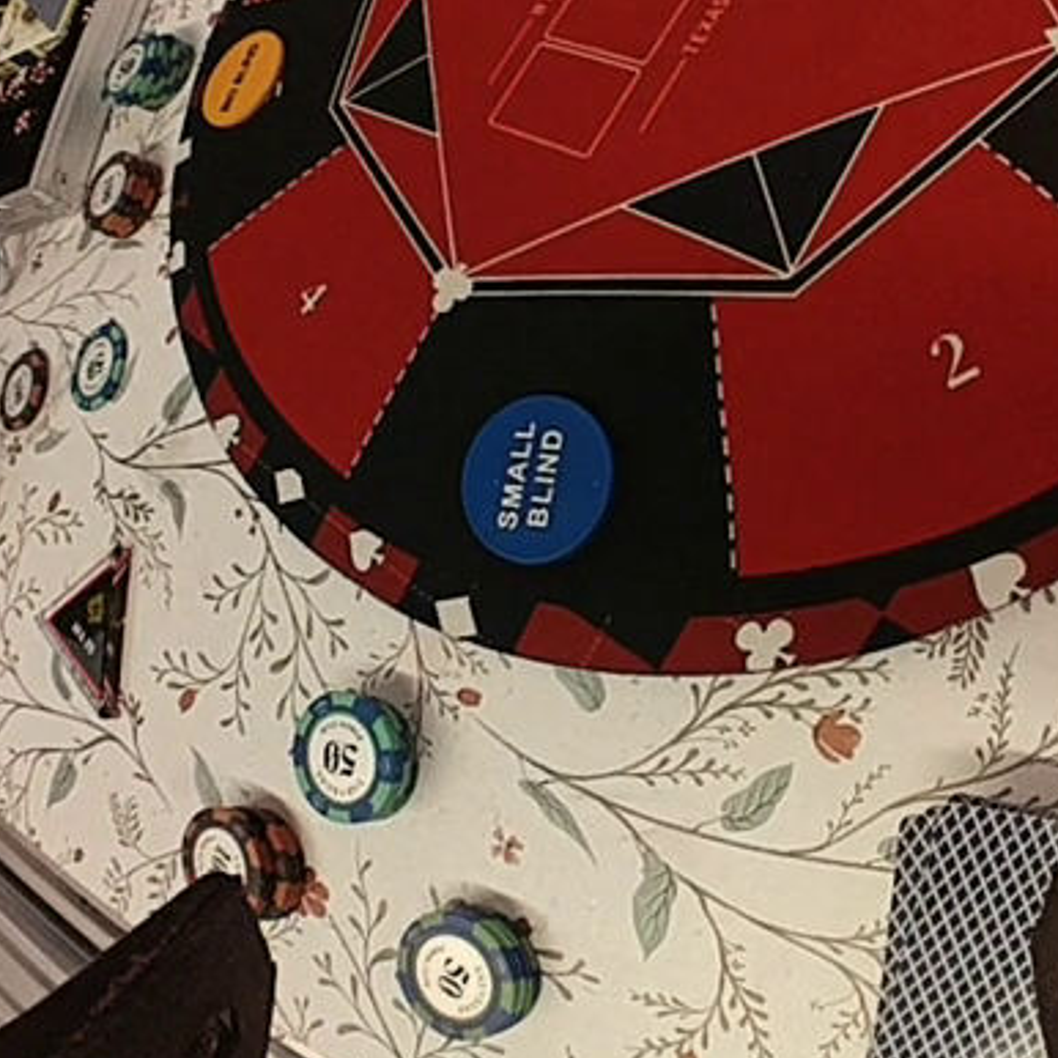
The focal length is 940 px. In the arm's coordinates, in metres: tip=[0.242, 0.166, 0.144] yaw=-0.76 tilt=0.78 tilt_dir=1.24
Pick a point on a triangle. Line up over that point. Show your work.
Triangle: at (804, 168)
Where the gripper would land: (864, 791)
Gap right in the picture ≈ -0.003 m
Gap up in the picture ≈ 0.168 m
Picture right, in the arm's axes = (cos(yaw), sin(yaw)) = (cos(-0.76), sin(-0.76)) = (0.725, -0.689)
Picture up, in the arm's axes = (-sin(yaw), cos(yaw)) = (0.689, 0.725)
Move = gap right × picture right + gap up × picture up = -0.003 × (0.725, -0.689) + 0.168 × (0.689, 0.725) = (0.114, 0.124) m
Goal = tip + move = (0.242, 0.166) + (0.114, 0.124) = (0.356, 0.290) m
Length of the move = √(0.114² + 0.124²) = 0.168 m
Lined up before moving (within 0.02 m)? 0.168 ≥ 0.02, so no
